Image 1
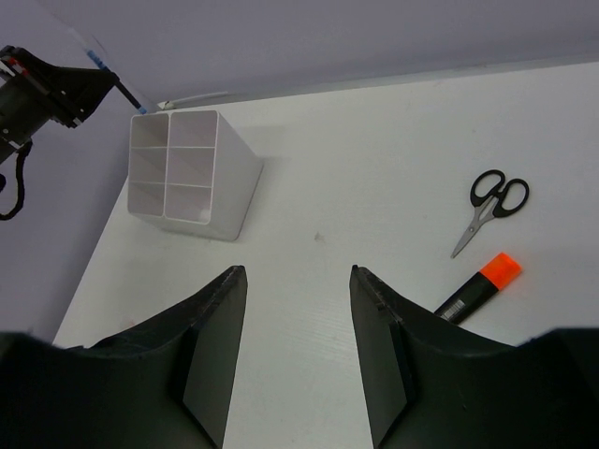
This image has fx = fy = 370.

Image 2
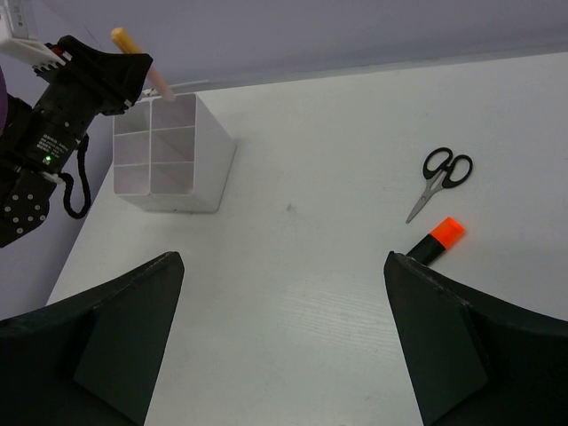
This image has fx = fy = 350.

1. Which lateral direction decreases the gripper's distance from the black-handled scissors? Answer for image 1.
Right.
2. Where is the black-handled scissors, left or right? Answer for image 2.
Right.
